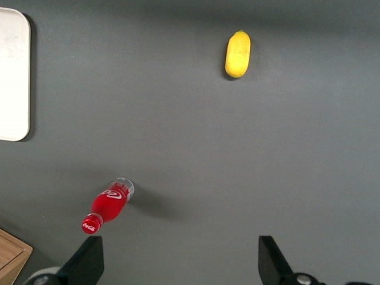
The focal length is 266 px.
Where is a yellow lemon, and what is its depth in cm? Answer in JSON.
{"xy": [239, 53], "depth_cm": 50.5}
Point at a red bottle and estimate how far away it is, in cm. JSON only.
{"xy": [106, 204], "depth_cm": 47.5}
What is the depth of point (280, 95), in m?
0.57
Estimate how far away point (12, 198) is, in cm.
60.9
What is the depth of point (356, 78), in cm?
56.4
